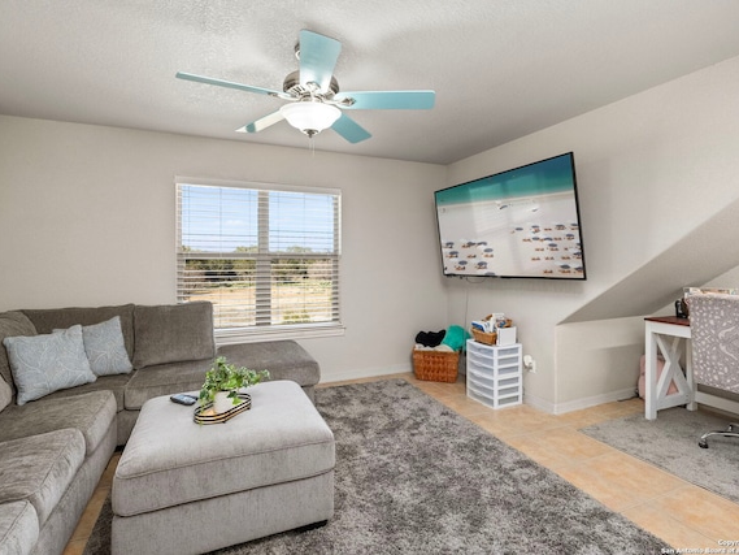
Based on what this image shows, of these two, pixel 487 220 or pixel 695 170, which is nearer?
pixel 695 170

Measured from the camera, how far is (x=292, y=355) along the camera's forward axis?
121 inches

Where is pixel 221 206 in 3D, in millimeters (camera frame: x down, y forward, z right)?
(-680, 3528, -1416)

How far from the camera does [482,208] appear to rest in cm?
349

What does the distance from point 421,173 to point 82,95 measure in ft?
10.5

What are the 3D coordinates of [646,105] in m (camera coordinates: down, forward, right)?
(-1.17, 2.62, 1.88)

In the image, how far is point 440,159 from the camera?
13.9 feet

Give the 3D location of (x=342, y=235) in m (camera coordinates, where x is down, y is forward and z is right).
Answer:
(-0.44, 4.00, -0.30)

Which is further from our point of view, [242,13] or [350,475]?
[350,475]

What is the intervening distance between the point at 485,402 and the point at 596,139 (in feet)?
7.66

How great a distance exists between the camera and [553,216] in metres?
2.89

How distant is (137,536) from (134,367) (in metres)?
1.61

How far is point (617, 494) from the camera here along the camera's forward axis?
2.04 meters

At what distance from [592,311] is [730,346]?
0.90 metres

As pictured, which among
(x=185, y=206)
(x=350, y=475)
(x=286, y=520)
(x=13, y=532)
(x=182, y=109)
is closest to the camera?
(x=13, y=532)

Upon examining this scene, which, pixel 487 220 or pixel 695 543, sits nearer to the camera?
pixel 695 543

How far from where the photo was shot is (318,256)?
12.9 ft

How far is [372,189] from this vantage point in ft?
13.6

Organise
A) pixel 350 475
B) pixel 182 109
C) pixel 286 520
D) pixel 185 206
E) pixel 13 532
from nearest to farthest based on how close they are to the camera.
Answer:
pixel 13 532 < pixel 286 520 < pixel 350 475 < pixel 182 109 < pixel 185 206

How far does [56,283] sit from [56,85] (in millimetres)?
1544

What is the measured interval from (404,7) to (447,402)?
297cm

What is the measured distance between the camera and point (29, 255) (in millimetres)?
2919

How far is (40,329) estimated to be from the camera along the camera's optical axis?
8.64 ft
